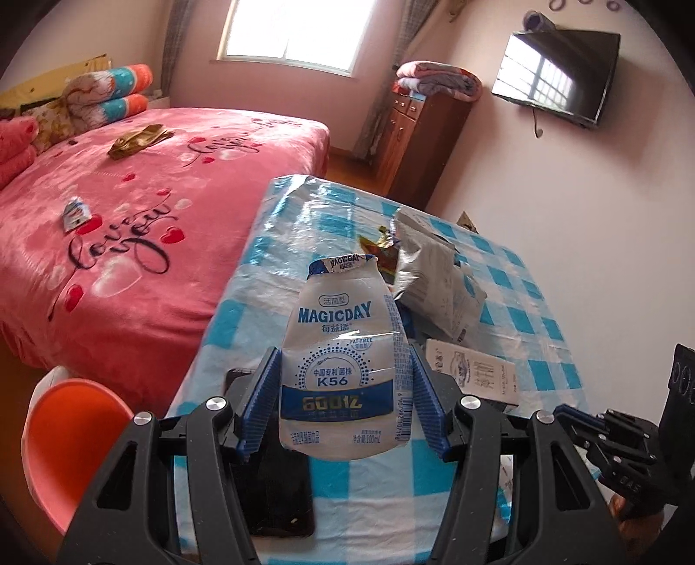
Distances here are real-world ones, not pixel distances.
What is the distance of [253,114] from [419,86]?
1.052 m

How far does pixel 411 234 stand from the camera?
0.317 m

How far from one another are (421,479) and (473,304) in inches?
9.10

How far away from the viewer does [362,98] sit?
215.1 cm

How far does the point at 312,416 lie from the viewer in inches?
3.71

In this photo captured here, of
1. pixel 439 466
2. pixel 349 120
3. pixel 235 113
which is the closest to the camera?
pixel 439 466

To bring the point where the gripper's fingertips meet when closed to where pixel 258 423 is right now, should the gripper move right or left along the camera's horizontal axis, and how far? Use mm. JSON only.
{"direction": "left", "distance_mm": 28}

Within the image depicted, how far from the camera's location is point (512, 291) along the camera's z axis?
44.8 centimetres

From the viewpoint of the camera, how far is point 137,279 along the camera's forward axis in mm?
339

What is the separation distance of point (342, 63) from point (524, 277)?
263.9 centimetres

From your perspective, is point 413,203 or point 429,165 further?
point 413,203

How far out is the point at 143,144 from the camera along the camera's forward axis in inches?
27.94

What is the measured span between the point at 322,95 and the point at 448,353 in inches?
106.87

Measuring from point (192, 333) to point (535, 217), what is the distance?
1088mm

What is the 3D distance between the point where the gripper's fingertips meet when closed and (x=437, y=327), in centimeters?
19.7

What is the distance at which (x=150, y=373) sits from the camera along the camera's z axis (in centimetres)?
28.6

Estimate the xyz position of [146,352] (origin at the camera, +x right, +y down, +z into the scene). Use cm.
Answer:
(-27.1, 9.4, 28.3)

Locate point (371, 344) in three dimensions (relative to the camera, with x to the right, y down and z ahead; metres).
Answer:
(0.011, 0.025, 0.106)

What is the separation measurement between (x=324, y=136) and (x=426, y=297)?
144.2 cm

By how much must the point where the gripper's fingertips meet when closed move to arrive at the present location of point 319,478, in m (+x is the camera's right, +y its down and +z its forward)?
(-0.018, 0.112, 0.031)

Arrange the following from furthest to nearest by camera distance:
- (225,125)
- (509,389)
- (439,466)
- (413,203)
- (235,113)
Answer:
(413,203) → (235,113) → (225,125) → (509,389) → (439,466)

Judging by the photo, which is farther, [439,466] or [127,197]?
[127,197]

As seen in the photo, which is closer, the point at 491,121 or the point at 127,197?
the point at 127,197

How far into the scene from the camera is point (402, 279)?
0.275 meters

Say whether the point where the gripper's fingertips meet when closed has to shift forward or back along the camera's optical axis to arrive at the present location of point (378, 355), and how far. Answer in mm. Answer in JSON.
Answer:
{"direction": "back", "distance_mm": 27}

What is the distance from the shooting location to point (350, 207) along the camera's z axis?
1.540 ft

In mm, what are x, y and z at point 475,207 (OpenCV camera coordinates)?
(679, -390, 1210)
